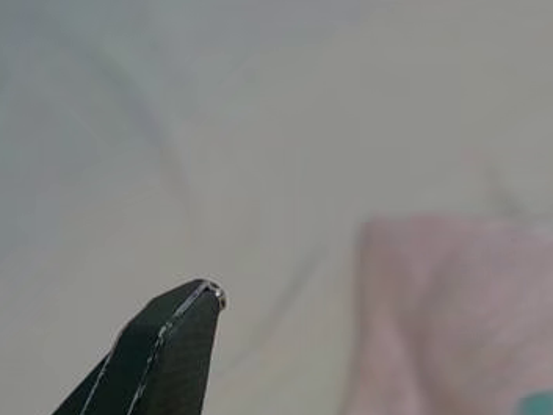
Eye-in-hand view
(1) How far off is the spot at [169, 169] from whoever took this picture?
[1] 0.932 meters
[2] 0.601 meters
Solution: 2
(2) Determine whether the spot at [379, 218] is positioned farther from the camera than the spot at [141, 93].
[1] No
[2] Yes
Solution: 1
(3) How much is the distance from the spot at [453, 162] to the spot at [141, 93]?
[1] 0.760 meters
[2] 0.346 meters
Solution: 2
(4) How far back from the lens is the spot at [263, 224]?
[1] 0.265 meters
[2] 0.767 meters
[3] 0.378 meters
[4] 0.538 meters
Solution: 4
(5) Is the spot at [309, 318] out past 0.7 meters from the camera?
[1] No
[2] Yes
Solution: 1
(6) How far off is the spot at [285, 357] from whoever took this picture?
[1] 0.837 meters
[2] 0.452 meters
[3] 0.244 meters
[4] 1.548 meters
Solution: 2
